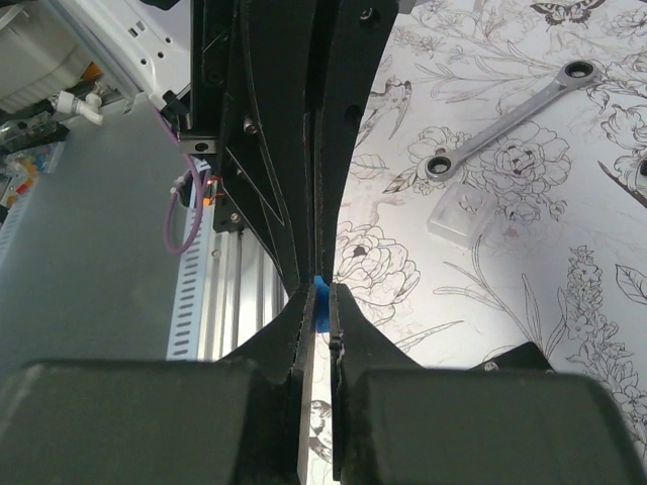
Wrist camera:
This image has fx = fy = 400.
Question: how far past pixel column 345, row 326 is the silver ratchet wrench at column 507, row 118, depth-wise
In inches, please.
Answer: 14.2 inches

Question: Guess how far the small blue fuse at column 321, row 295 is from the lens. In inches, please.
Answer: 4.9 inches

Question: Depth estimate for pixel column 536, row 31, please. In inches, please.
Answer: 20.7 inches

